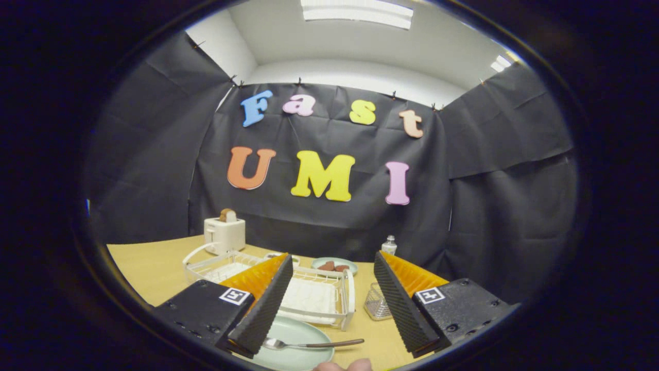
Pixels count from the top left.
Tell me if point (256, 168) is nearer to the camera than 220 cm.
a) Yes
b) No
a
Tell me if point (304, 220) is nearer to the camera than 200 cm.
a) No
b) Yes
b
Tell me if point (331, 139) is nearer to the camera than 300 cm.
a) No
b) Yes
b
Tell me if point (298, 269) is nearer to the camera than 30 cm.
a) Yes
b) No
b
